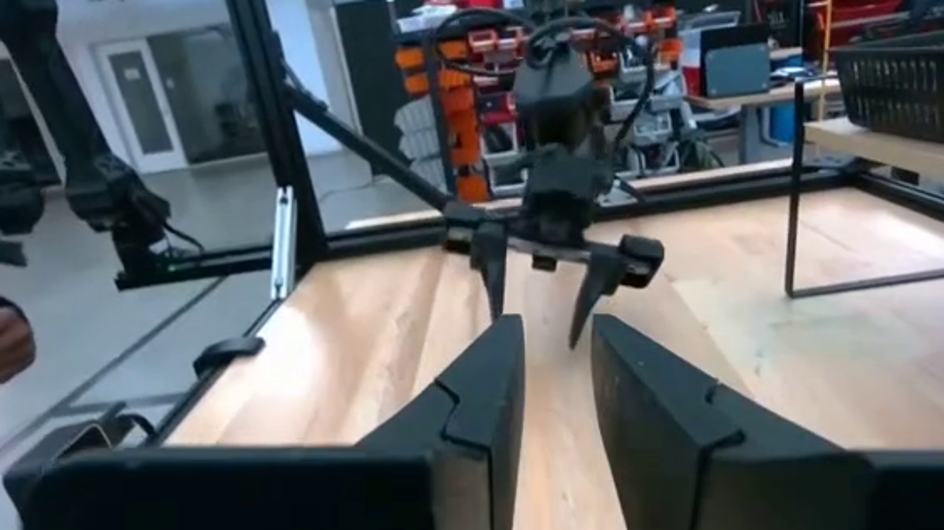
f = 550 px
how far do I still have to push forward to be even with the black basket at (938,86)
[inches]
8.1 in

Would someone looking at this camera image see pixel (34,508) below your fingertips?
yes

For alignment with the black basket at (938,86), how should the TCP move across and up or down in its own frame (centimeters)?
right: 22.3 cm, then up: 3.2 cm

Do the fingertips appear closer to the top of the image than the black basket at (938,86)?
no

